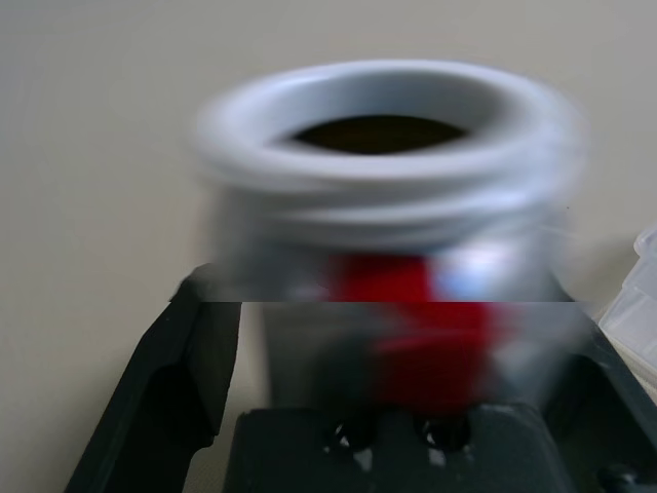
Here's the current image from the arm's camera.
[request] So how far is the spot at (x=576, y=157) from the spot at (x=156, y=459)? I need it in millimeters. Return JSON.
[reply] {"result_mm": 268}
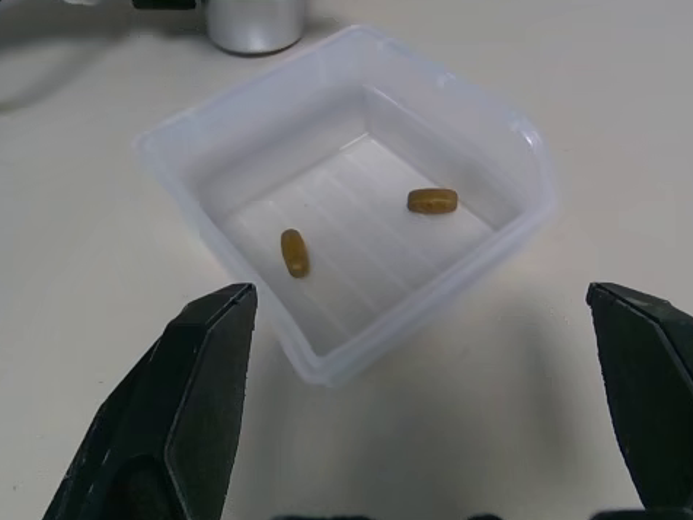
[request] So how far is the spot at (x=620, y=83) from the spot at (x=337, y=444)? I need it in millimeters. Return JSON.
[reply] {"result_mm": 199}
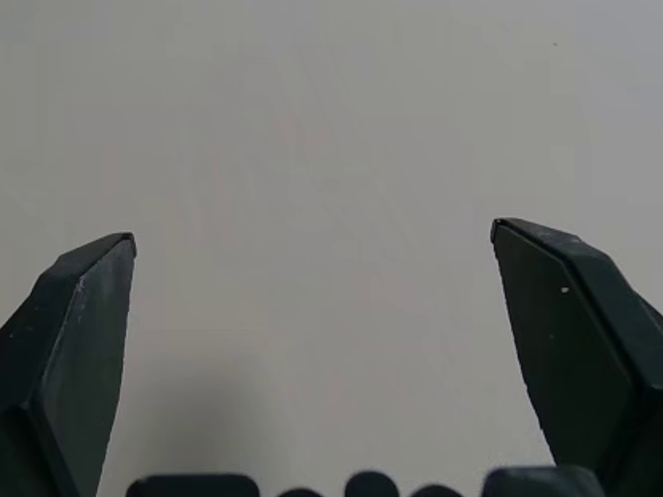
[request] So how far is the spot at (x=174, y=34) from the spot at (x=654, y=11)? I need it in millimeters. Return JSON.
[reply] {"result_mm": 267}
